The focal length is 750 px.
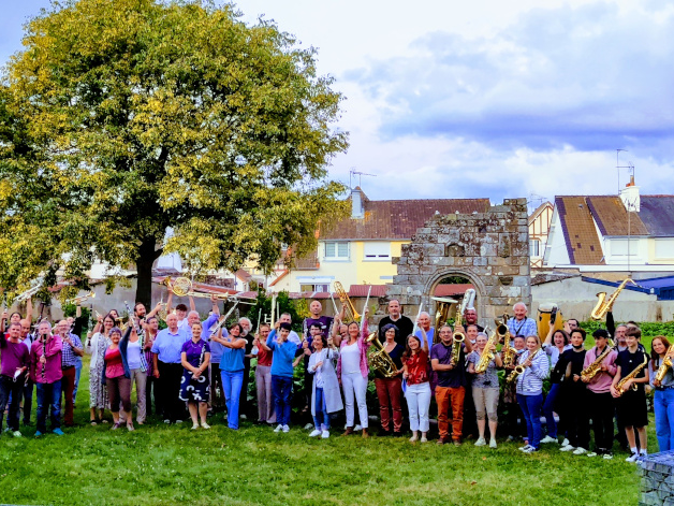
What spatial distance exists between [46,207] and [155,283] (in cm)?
1288

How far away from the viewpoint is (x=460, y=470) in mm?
9939

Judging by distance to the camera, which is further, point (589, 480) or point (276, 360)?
point (276, 360)

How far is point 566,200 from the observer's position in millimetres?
51402

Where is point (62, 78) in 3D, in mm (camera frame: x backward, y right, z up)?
(-22100, -8141, 5162)

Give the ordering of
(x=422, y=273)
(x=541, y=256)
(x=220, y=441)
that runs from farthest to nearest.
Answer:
1. (x=541, y=256)
2. (x=422, y=273)
3. (x=220, y=441)

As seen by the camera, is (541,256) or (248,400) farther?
(541,256)

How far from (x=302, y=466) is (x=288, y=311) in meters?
18.3

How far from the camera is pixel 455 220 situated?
66.8ft

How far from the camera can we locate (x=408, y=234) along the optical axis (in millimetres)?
46081

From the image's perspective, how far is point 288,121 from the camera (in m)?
23.6

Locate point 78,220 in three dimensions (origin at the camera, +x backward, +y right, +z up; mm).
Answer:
(-20933, -7255, 905)

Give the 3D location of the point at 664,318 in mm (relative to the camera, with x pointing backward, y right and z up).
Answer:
(-29503, 12755, -2548)

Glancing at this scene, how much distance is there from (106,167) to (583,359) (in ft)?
50.7

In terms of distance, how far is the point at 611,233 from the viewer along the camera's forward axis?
157 feet

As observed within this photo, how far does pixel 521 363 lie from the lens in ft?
35.4

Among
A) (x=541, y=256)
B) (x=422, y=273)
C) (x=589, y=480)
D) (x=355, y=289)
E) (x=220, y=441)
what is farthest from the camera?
(x=541, y=256)

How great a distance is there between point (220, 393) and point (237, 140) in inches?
420

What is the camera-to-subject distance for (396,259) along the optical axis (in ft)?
67.6

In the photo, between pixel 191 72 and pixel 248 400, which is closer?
pixel 248 400

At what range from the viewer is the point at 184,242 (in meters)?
21.3

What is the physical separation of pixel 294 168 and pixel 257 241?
4.36 meters

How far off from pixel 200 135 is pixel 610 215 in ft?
114
